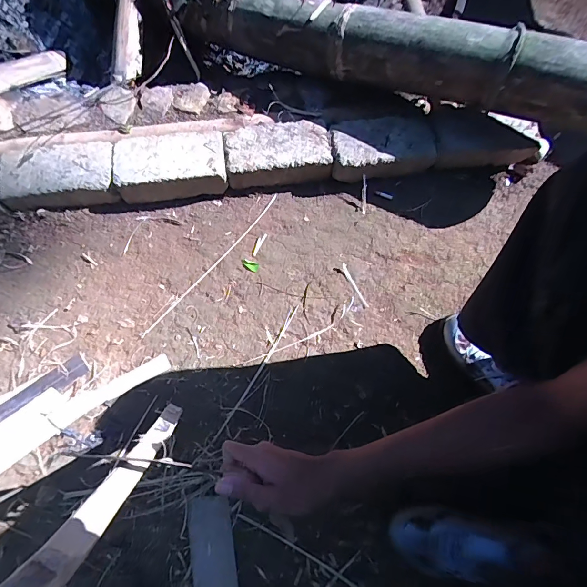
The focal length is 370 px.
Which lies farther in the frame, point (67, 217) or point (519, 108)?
point (67, 217)

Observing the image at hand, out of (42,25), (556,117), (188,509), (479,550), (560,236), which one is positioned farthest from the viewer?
(42,25)

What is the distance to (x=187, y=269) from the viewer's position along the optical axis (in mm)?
726

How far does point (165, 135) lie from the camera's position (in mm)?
729

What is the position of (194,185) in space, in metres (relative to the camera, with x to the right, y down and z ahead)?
(-0.194, -0.211, 0.731)

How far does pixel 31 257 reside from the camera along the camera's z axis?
28.61 inches

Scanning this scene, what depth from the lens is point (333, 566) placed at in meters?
0.560

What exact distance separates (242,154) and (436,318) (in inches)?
19.14

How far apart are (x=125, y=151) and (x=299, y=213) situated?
0.357 m

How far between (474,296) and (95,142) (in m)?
0.742

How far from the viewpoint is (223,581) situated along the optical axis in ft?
1.815

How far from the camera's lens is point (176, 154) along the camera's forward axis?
2.356ft

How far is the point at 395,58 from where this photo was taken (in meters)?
0.670

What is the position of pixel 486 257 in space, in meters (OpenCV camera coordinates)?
(0.385, -0.073, 0.747)

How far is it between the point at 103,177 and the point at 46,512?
57.0 cm

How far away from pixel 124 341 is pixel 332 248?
0.430 meters

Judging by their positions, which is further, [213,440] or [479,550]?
[213,440]

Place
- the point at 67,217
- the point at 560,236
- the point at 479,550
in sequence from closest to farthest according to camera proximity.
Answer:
the point at 560,236
the point at 479,550
the point at 67,217

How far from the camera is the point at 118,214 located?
0.759 m

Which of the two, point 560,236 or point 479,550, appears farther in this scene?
point 479,550

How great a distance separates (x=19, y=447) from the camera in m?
0.609

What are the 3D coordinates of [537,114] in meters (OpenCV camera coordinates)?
(0.428, -0.314, 0.657)
